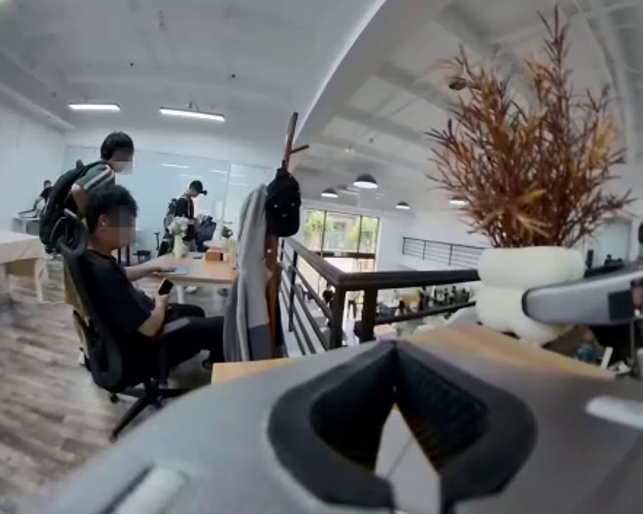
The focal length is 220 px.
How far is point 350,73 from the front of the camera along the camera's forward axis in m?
1.10

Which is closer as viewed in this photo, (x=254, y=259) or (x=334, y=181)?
(x=254, y=259)

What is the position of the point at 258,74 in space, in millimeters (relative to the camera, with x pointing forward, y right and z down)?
(3141, -1268, -3030)

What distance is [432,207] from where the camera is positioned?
621.7 centimetres

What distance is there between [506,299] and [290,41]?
3720mm

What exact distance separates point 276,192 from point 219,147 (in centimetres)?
472.9

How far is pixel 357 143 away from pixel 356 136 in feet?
0.91

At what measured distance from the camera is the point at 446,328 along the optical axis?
37.60 inches

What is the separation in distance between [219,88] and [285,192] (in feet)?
14.48

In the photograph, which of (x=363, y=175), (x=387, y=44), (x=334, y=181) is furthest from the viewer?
(x=334, y=181)

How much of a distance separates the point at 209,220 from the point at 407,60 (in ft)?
14.96

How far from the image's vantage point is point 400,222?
6.50m

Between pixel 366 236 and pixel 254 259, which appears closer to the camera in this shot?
pixel 254 259

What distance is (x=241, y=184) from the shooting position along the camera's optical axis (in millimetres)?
4943

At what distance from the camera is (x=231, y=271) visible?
1.79 m

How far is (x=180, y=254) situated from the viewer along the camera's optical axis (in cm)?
207.5

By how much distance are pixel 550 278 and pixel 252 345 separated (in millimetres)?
1088

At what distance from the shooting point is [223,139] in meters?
4.48

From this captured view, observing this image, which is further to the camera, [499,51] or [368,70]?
[499,51]

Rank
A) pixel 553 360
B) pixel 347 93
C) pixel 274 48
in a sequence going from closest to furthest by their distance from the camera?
1. pixel 553 360
2. pixel 347 93
3. pixel 274 48

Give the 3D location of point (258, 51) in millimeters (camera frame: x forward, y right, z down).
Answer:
(2558, -1146, -2961)

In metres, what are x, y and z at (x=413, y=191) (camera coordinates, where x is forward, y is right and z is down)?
(6.300, 2.840, -2.083)

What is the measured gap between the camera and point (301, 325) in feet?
5.95
